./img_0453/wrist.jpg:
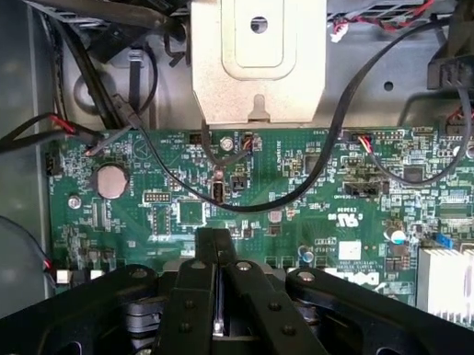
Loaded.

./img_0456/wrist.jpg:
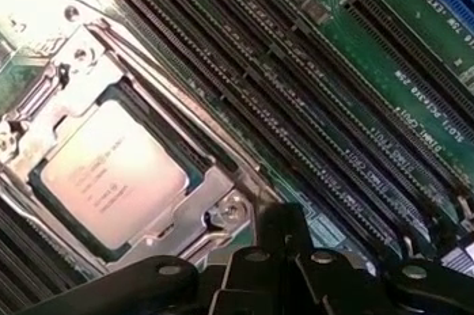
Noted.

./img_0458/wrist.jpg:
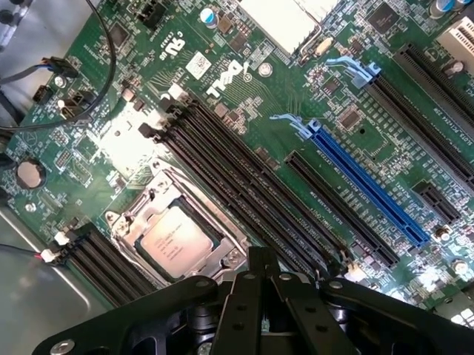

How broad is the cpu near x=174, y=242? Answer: Roughly 1.5 in.
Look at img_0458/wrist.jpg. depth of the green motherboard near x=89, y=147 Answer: It's 8.1 in away.
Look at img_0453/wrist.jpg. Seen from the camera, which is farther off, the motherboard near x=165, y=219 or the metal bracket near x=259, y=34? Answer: That's the motherboard.
